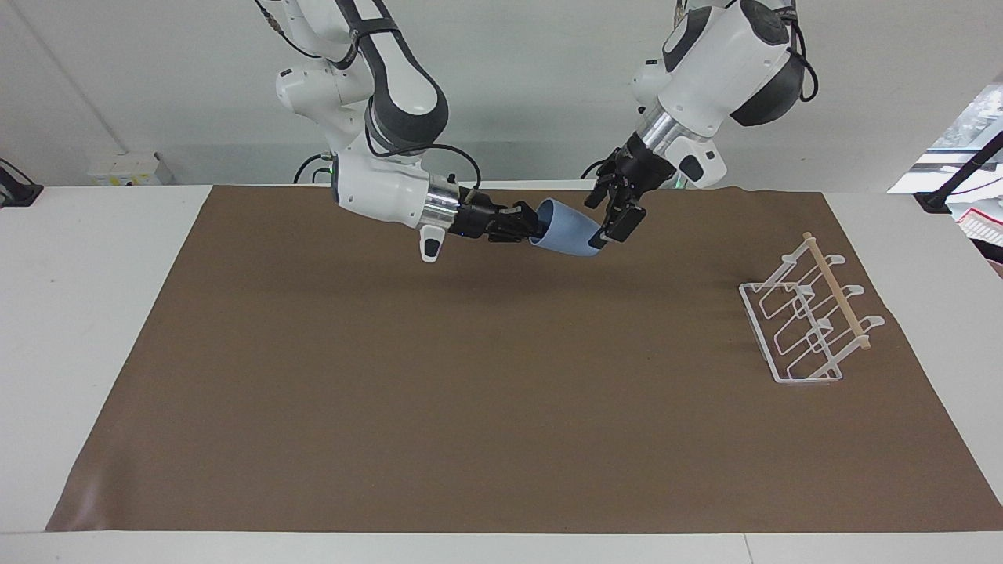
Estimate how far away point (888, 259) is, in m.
1.138
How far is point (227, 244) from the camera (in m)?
1.117
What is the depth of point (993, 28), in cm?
159.9
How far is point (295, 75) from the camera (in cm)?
105.9
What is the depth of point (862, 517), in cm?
80.5
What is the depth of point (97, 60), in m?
1.559
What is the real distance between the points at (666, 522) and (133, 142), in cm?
217.2
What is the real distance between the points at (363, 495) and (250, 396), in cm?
29.6
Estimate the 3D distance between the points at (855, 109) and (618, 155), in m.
1.725
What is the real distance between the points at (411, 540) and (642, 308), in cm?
63.2
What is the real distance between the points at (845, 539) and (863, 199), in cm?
87.6
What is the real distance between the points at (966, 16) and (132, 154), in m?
2.947
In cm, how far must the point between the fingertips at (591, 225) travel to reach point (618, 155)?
12.8
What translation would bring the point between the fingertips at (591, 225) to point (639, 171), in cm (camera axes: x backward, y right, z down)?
11.9, 4.2, -5.8
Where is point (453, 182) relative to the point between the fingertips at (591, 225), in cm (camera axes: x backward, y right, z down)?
3.1, -21.2, -6.1
